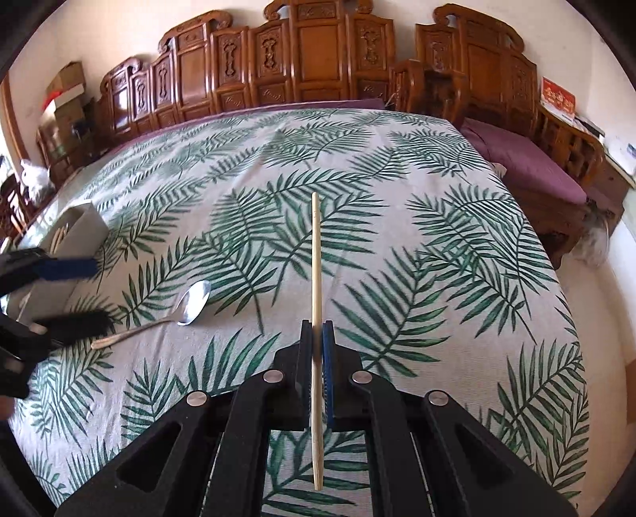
How far does the surface at (183, 85) sit from the surface at (118, 242)? Roughly is fine. Don't use digits.
Answer:
one hundred thirty-four centimetres
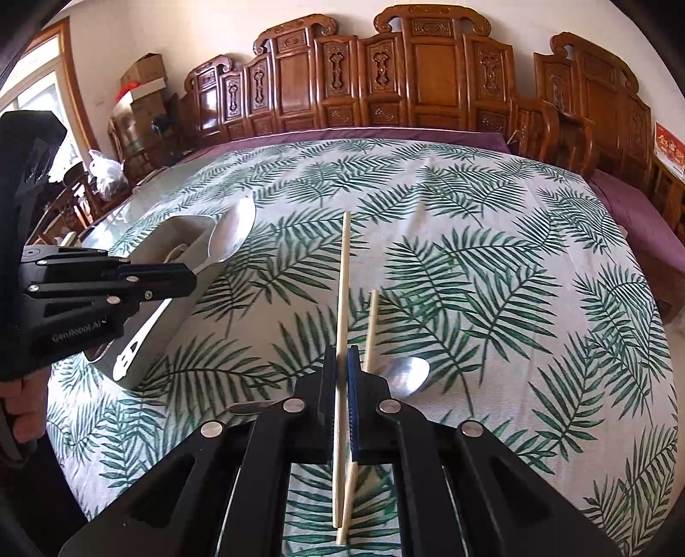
How far does the surface at (365, 198) sit from the surface at (193, 448)? Roughly is fine. Don't use digits.
Answer:
thirty-four centimetres
